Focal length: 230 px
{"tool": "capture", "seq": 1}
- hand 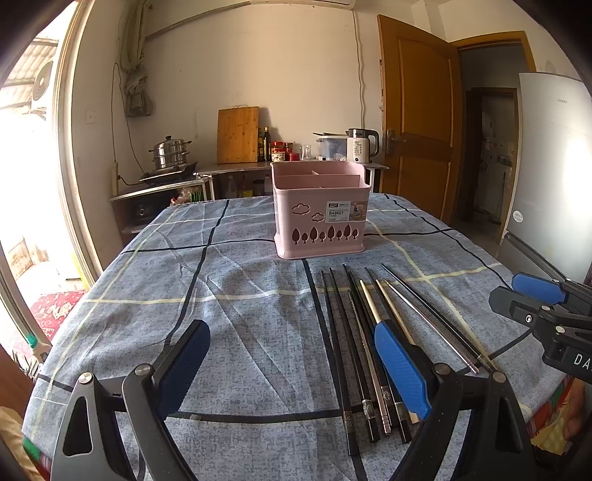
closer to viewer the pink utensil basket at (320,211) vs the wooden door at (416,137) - the pink utensil basket
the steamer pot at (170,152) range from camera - 121.3cm
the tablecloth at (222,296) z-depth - 27.3cm
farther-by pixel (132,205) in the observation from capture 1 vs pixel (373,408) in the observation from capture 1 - 114.7cm
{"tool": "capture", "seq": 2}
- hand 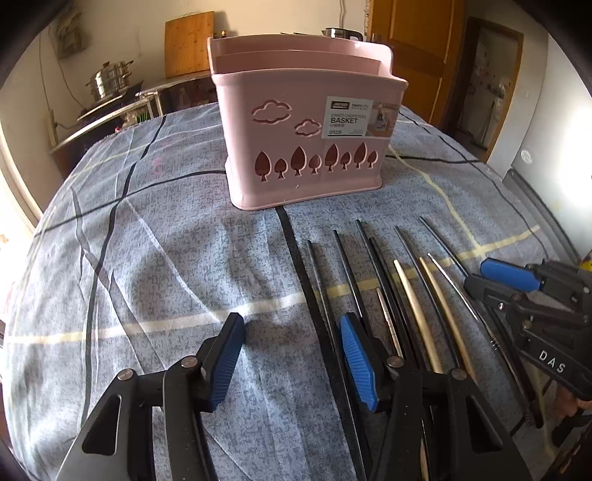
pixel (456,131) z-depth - 218.0cm
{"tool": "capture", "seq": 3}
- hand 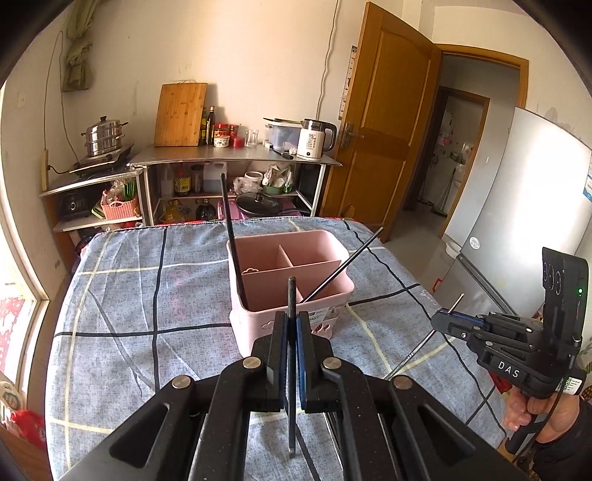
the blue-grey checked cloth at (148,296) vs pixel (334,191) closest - the blue-grey checked cloth at (148,296)
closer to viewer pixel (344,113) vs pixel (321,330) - pixel (321,330)
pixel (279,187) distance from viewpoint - 156.7cm
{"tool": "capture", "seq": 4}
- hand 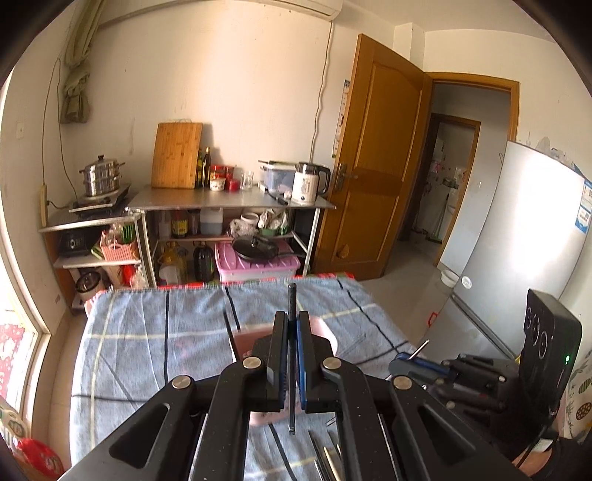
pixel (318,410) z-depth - 6.6cm
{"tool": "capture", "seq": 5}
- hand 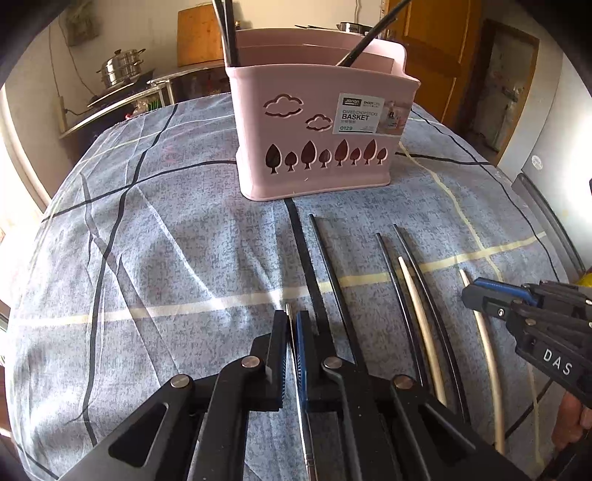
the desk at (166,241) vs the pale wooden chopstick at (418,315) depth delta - 2.5cm
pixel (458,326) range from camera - 12.2cm
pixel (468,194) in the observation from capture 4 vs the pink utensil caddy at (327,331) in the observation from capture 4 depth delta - 173.1cm
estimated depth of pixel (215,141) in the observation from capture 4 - 131.9cm
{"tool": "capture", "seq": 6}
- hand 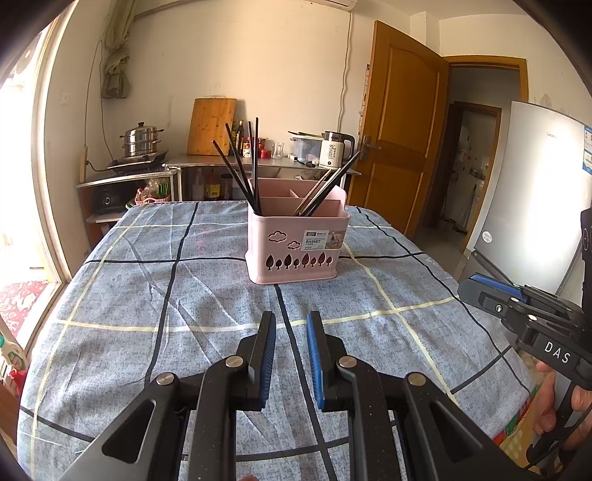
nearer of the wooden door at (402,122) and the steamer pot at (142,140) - the steamer pot
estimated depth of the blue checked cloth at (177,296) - 29.0cm
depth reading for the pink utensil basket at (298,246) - 33.3cm
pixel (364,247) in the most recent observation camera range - 48.2cm
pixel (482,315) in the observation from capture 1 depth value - 21.5cm
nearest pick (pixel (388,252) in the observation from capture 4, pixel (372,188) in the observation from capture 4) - pixel (372,188) in the observation from capture 4
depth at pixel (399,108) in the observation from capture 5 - 13.7cm
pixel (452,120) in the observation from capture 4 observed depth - 199.2cm
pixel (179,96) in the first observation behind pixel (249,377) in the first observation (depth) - 108.5cm
